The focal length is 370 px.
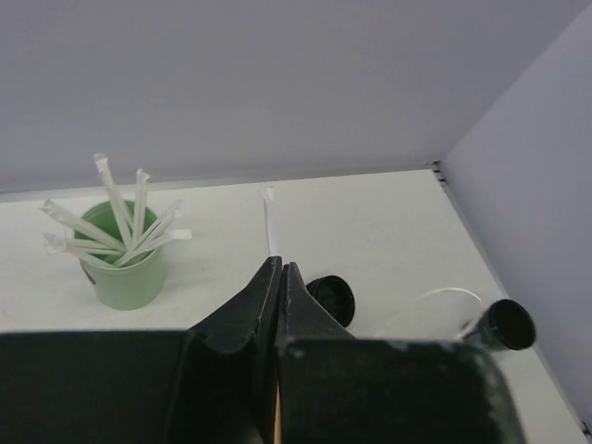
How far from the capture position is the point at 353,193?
0.823m

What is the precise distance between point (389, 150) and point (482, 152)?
0.225 m

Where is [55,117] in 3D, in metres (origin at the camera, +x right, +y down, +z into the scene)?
(-0.345, -0.156, 0.519)

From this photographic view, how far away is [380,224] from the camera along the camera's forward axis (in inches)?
31.42

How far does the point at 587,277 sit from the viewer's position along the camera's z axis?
27.26 inches

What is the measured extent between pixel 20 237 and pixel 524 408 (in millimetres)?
927

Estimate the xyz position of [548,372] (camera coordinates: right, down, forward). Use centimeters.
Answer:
(51.6, 29.6, 72.7)

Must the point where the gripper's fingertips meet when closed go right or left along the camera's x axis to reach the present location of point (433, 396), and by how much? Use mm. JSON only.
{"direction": "right", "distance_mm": 17}

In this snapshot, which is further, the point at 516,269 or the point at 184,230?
the point at 516,269

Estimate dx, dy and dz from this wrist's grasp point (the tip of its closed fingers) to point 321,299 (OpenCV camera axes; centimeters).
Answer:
(5.1, 10.6, 46.7)

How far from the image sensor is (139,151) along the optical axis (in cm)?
62.8

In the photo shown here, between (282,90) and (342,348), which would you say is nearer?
(342,348)

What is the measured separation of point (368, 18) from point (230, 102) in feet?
0.802

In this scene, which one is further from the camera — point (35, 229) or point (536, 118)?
point (536, 118)

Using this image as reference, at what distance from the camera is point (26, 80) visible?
45.8cm

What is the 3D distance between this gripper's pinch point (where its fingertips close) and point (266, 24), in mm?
450

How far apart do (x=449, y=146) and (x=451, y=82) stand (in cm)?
24.8

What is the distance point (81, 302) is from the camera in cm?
55.0

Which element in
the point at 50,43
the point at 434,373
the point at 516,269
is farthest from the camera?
the point at 516,269

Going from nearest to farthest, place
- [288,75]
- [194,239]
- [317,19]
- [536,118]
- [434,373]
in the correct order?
1. [434,373]
2. [317,19]
3. [288,75]
4. [194,239]
5. [536,118]

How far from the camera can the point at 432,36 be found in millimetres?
594

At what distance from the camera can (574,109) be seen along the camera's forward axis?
67.9 centimetres

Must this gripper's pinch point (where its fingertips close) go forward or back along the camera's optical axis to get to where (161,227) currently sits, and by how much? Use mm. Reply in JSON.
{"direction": "forward", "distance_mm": 309}

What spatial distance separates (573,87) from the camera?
676 mm

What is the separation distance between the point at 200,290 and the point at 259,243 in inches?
5.61

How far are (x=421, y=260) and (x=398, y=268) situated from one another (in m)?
0.067

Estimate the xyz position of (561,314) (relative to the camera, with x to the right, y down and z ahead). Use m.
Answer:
(0.553, 0.183, 0.742)
